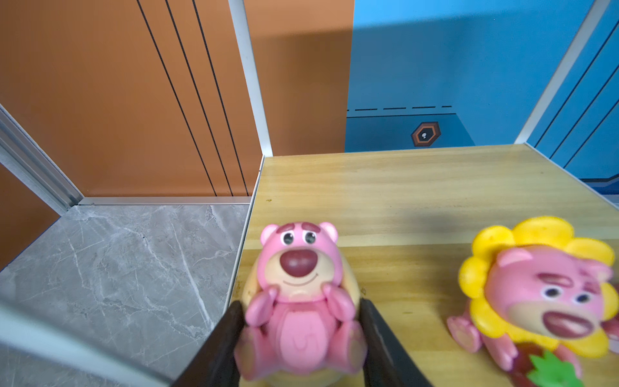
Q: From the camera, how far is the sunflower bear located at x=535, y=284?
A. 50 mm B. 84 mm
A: B. 84 mm
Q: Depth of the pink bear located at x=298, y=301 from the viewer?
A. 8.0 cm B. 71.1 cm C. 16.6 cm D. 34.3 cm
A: A. 8.0 cm
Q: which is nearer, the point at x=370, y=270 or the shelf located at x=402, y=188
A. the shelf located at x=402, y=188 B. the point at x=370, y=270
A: B. the point at x=370, y=270
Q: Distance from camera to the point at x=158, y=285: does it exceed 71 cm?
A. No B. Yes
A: A. No
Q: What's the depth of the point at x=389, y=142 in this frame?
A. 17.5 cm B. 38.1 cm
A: B. 38.1 cm
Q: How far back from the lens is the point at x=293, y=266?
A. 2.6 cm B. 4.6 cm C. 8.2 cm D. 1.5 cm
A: C. 8.2 cm
